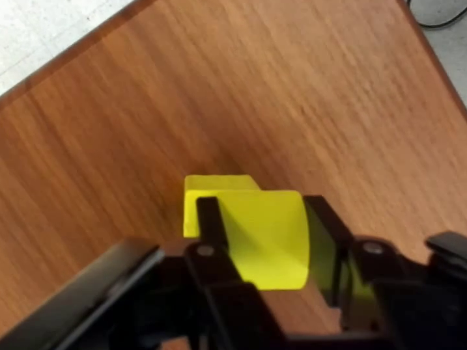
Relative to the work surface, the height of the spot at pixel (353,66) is 0.0 cm.
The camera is 19.9 cm above the work surface.
